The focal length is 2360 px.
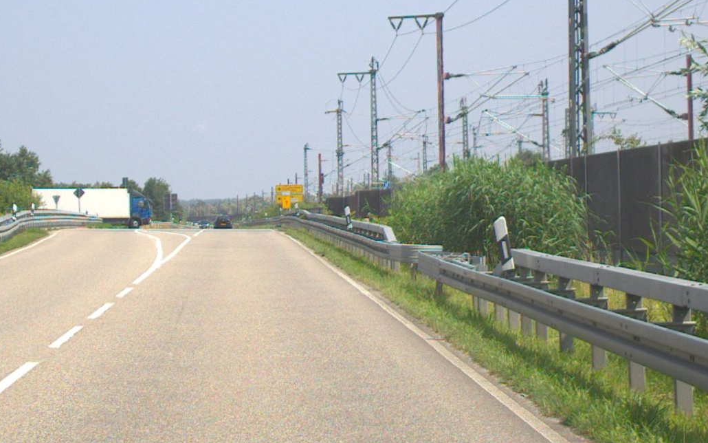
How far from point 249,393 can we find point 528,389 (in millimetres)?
2193

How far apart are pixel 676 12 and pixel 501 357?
4655cm

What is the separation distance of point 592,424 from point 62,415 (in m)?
3.61

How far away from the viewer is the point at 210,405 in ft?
55.8

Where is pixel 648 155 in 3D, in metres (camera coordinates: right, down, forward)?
(6.41, -1.44, 51.56)

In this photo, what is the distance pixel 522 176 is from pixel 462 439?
32.8 metres

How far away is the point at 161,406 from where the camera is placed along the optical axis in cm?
1691

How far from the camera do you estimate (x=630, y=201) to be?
54.3 metres

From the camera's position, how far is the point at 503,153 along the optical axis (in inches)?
1887

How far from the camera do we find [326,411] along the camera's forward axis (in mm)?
16834

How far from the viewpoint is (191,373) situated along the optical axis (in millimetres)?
20085

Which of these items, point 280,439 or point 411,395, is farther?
point 411,395

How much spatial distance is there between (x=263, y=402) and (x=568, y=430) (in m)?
2.84

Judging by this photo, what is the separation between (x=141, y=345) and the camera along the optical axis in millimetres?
23838

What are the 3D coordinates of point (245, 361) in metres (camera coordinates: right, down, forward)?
(-1.01, 1.29, 21.78)

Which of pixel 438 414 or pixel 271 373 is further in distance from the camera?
pixel 271 373

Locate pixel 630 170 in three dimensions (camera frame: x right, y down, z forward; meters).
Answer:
(6.31, -1.14, 54.09)

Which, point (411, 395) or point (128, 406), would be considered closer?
point (128, 406)

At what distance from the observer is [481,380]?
19.7 m

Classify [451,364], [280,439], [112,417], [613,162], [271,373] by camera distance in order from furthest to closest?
[613,162] → [451,364] → [271,373] → [112,417] → [280,439]

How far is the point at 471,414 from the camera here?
54.3 ft

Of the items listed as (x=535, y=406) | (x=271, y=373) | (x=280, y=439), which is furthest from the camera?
(x=271, y=373)

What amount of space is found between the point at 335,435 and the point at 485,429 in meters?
1.10
